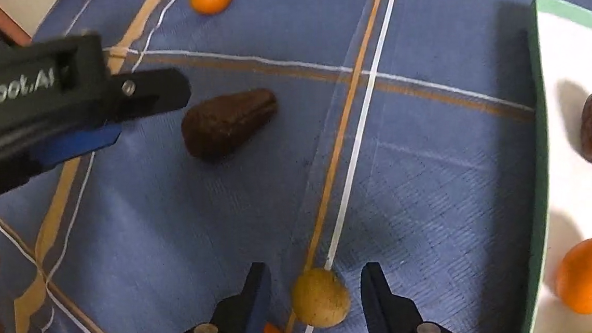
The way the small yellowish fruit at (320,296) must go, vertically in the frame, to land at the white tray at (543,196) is up.
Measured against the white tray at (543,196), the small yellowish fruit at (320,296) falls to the left in the image.
